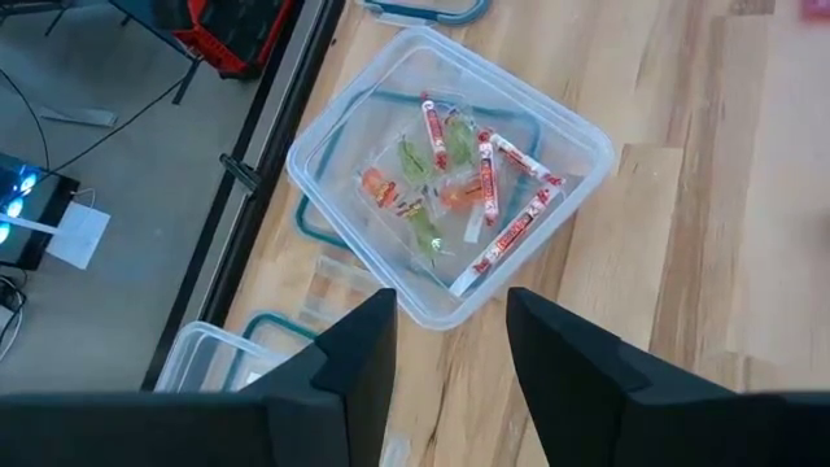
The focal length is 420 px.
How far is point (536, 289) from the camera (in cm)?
34.3
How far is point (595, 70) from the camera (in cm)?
38.4
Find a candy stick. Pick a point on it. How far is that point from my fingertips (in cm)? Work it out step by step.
Where the fingertips would meet: pixel (456, 308), depth ≈ 11.0 cm
Candy stick: pixel (502, 244), depth ≈ 33.7 cm
Ahead = object depth - fingertip depth = 33.7 - 11.0 = 22.7 cm
Right of the fingertips ≈ 5.8 cm
Down from the fingertips ≈ -1.2 cm
Straight-line distance = √(ahead² + right² + down²) = √(22.7² + 5.8² + (-1.2)²) = 23.5 cm
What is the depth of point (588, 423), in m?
0.068
